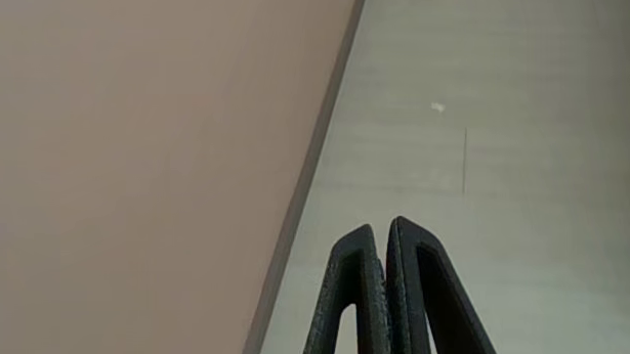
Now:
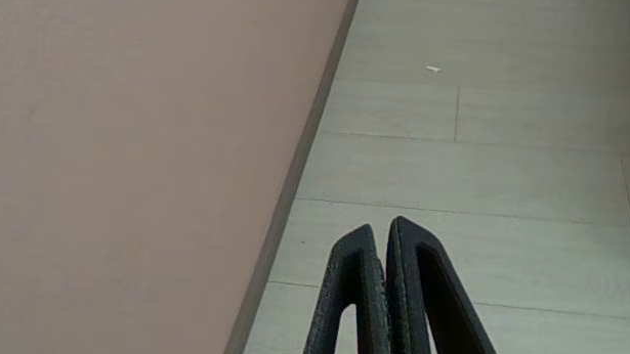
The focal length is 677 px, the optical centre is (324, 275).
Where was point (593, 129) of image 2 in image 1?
[615, 178]
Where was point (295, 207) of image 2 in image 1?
[288, 272]
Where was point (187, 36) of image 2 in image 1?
[149, 125]
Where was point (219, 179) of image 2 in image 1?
[195, 273]
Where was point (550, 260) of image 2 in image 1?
[573, 337]
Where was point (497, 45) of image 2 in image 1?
[507, 80]
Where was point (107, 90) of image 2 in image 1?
[32, 226]
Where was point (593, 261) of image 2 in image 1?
[621, 338]
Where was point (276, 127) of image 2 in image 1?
[264, 191]
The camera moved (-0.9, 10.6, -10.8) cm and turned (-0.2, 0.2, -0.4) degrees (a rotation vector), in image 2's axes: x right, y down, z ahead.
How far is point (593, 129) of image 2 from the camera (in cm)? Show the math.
Same point in image 1: (615, 178)
Lens distortion: small
Without the rotation = (615, 178) rotated by (0.2, -0.2, 0.4) degrees = (613, 178)
Disparity in y = 178 − 129 = 49 px
Pixels from centre = 178 − 275 = -97 px
Depth = (focal length × move down − pixels from centre × move ahead) / disparity = (677 × 10.6 − (-97) × (-10.8)) / 49 = (7176.2 − 1047.6) / 49 = 6128.6 / 49 = 125.1 cm
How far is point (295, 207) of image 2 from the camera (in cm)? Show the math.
Same point in image 1: (288, 272)
Lens distortion: small
Without the rotation = (288, 272) rotated by (0.2, -0.2, 0.4) degrees = (286, 269)
Disparity in y = 269 − 207 = 62 px
Pixels from centre = 269 − 275 = -6 px
Depth = (focal length × move down − pixels from centre × move ahead) / disparity = (677 × 10.6 − (-6) × (-10.8)) / 62 = (7176.2 − 64.8) / 62 = 7111.4 / 62 = 114.7 cm
